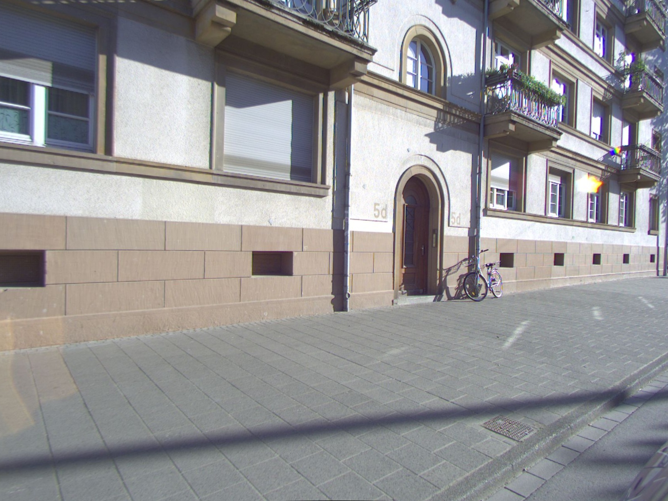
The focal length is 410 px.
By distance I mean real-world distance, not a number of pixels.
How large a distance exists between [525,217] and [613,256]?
25.5 feet

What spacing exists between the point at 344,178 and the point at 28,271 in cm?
522

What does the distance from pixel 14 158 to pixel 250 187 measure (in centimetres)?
308

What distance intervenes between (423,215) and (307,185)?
3782 millimetres

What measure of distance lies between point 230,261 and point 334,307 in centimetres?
232

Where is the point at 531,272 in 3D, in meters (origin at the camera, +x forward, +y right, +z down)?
(12.93, 6.19, 0.65)

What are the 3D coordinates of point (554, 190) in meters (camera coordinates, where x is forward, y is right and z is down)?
(14.95, 8.00, -2.11)

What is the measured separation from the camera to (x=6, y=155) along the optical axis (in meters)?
4.83

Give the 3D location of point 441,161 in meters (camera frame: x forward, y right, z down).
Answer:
(10.01, 2.62, -2.07)

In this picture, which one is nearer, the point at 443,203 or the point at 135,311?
the point at 135,311

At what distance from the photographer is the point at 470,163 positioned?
10.7m

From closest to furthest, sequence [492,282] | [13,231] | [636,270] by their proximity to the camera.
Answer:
[13,231]
[492,282]
[636,270]

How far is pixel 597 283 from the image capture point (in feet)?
50.2

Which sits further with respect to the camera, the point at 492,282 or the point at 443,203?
the point at 492,282

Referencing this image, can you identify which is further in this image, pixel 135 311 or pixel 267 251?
pixel 267 251

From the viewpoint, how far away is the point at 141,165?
5707 millimetres

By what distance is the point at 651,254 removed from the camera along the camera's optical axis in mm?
20889

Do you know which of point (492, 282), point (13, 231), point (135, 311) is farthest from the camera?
point (492, 282)

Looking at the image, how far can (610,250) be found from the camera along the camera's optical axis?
681 inches

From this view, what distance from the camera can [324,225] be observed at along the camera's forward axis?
786 centimetres

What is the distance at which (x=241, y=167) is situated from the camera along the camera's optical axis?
22.9ft

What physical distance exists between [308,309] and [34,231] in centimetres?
425

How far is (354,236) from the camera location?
326 inches
